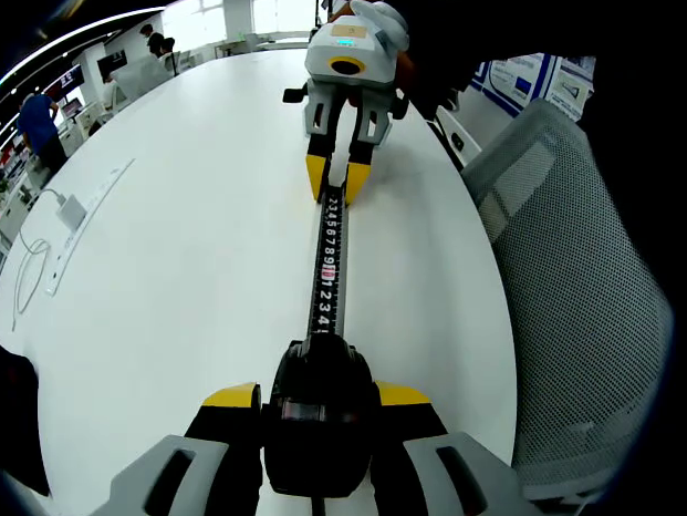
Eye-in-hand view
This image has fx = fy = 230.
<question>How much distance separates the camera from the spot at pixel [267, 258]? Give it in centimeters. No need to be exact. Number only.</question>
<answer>20</answer>
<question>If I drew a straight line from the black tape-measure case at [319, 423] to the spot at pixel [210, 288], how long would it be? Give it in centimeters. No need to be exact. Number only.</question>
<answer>16</answer>
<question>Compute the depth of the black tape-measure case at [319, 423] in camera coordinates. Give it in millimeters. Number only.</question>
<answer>66</answer>
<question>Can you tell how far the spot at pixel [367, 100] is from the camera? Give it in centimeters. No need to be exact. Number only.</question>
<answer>19</answer>
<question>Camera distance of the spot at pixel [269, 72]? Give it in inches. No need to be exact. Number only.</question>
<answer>24</answer>
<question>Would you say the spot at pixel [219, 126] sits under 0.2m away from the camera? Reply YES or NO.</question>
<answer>NO</answer>
